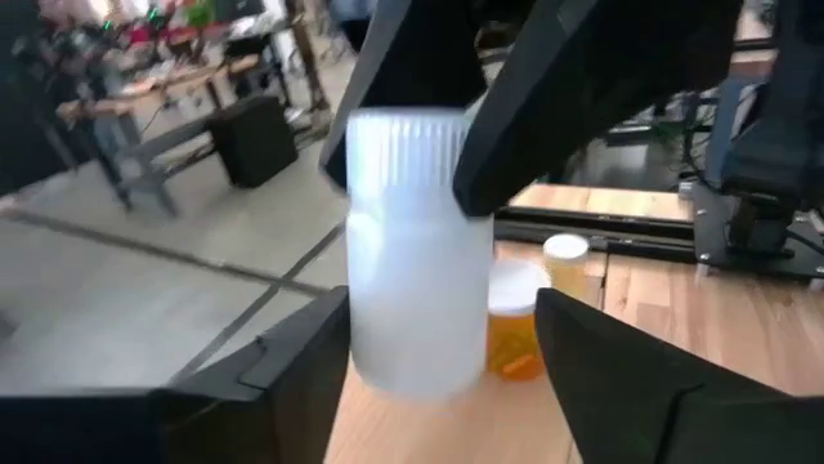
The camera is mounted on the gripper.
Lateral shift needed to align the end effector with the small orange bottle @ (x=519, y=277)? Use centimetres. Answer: 5.0 centimetres to the right.
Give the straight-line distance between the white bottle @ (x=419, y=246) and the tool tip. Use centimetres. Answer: 3.1 centimetres.
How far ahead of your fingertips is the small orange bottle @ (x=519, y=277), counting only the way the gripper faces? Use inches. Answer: 4.8 inches.
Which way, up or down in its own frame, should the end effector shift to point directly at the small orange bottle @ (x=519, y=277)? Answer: Down.
